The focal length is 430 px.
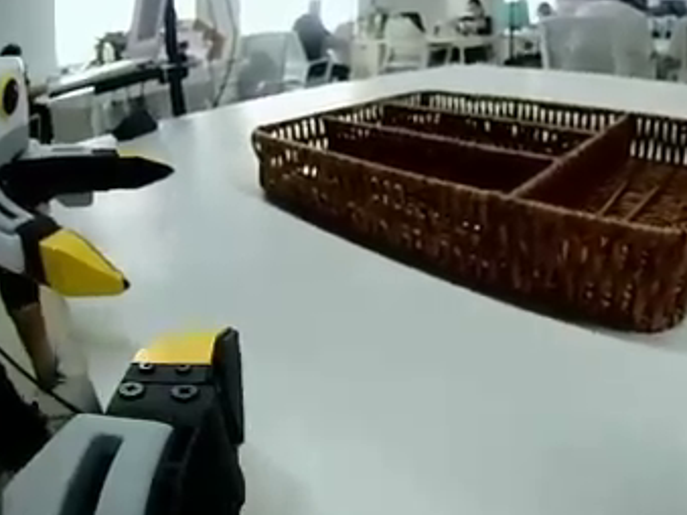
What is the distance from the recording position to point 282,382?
180mm

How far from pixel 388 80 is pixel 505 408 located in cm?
94.6

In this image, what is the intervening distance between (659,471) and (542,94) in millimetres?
732

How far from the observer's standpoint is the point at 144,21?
0.821 metres

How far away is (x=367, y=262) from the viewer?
0.850ft

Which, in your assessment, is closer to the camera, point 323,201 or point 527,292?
point 527,292

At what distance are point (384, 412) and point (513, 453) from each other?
0.164 ft

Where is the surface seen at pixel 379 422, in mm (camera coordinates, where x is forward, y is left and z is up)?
(155, -10, -63)

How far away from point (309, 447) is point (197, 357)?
6.8 cm

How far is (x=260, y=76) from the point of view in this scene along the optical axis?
319.1cm

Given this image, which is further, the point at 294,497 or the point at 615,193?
the point at 615,193

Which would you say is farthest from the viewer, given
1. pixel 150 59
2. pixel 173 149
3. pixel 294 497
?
pixel 150 59

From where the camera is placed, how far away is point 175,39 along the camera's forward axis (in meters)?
0.881

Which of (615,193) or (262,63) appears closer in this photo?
(615,193)

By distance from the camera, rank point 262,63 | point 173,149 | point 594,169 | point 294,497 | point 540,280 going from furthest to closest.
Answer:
point 262,63 > point 173,149 > point 594,169 > point 540,280 > point 294,497

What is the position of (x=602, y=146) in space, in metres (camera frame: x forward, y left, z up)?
(0.273, -0.194, 0.079)

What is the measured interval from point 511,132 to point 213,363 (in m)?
0.328

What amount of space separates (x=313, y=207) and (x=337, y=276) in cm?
8.3

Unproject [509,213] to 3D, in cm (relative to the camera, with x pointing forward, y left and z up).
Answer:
(18.8, -7.6, 1.9)

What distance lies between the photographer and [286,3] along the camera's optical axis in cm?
404.4

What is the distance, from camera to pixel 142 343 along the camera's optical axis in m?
0.206

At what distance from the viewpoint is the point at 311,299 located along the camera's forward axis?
0.232 metres

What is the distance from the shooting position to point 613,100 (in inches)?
23.93
